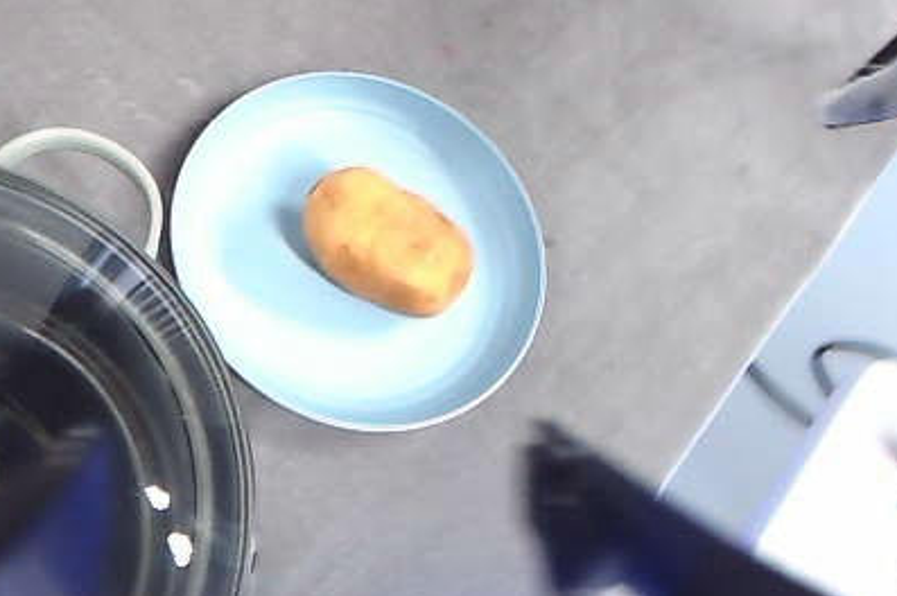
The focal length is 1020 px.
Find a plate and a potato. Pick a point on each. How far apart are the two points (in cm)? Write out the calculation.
Plate: pixel (351, 362), depth ≈ 52.0 cm
Potato: pixel (376, 235), depth ≈ 49.9 cm
Gap across the image ≈ 6.5 cm
Depth gap = 52.0 − 49.9 = 2.1 cm
Distance = √(gap across the image² + depth gap²) = √(6.5² + 2.1²) = 6.8 cm
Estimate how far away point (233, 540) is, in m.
0.352
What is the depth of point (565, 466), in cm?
14.2
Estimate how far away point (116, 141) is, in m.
0.543
